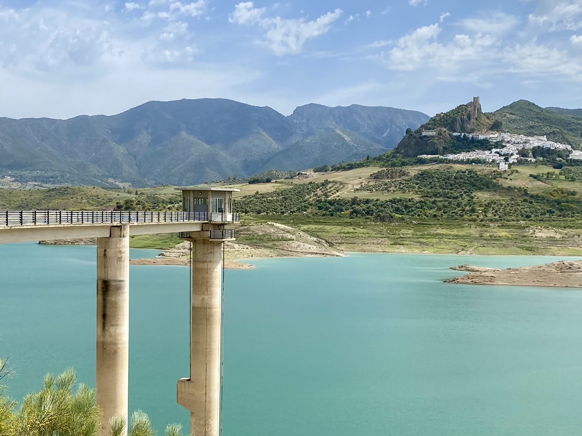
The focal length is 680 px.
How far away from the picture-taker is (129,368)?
31.2 m

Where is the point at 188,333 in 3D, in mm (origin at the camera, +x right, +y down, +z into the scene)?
(-6267, 7169, 42008)

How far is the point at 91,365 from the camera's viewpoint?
32.2m

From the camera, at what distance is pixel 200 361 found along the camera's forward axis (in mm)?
20388

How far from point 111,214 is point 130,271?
6135 centimetres

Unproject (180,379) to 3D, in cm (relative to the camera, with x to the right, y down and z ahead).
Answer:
(-340, 504, 2097)

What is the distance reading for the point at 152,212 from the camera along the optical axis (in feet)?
72.9

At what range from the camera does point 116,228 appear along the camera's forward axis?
18491 millimetres

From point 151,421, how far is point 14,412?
1381 centimetres

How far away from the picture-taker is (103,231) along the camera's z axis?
1823 cm

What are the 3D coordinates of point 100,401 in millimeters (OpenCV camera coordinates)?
(-4888, 4751, 17472)

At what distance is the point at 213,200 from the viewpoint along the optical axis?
2212cm

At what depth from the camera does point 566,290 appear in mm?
68324

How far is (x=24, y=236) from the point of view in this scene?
16.1m
